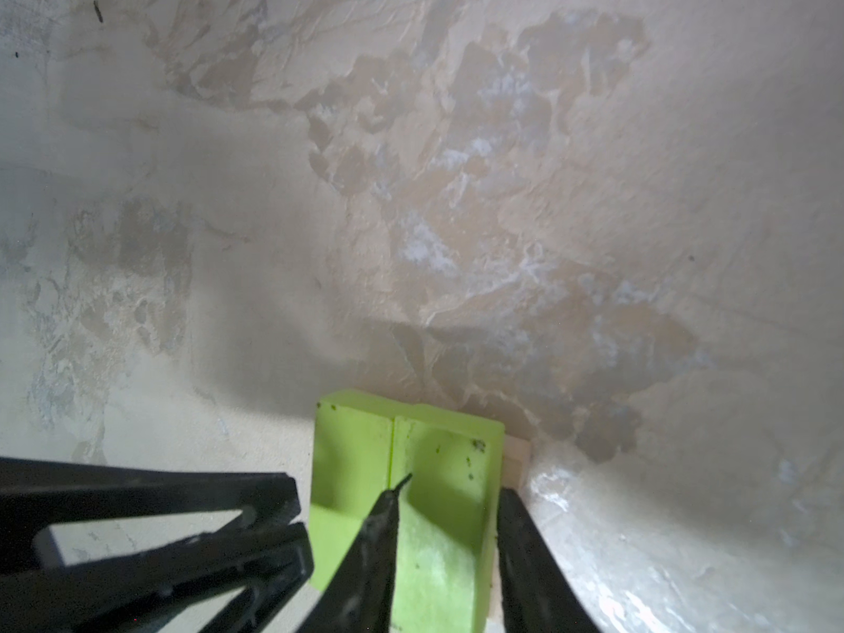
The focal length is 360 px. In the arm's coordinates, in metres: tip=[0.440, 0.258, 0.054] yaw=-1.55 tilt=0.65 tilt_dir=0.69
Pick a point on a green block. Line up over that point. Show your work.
Green block: pixel (378, 438)
Where the gripper would land: (449, 510)
Offset right in the picture: about -0.023 m
Offset up in the picture: about 0.015 m
Picture right, in the arm's axes = (cos(yaw), sin(yaw)) = (cos(-1.55), sin(-1.55)) = (0.021, -1.000)
Picture up, in the arm's axes = (-sin(yaw), cos(yaw)) = (1.000, 0.021)
Move = offset right * picture right + offset up * picture up = -0.023 * (0.021, -1.000) + 0.015 * (1.000, 0.021) = (0.015, 0.023) m
Target = tip + move = (0.440, 0.258) + (0.015, 0.023) = (0.455, 0.281) m
Length of the move = sqrt(0.015^2 + 0.023^2) = 0.027 m
Lined up before moving (within 0.02 m)? 0.027 >= 0.02, so no
